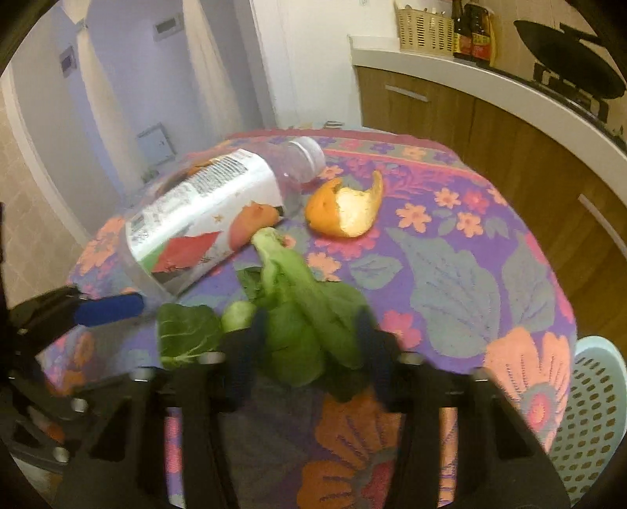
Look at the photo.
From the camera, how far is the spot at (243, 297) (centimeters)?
It's about 16.1 centimeters away.

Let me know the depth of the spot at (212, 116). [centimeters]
It's roughly 76.6 centimeters from the lens.

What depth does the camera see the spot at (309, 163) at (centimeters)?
About 19.3 centimeters from the camera.

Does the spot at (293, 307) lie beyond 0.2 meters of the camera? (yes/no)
no

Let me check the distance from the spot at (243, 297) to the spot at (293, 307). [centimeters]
Estimated: 5.8 centimeters.

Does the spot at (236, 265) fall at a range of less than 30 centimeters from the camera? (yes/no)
yes

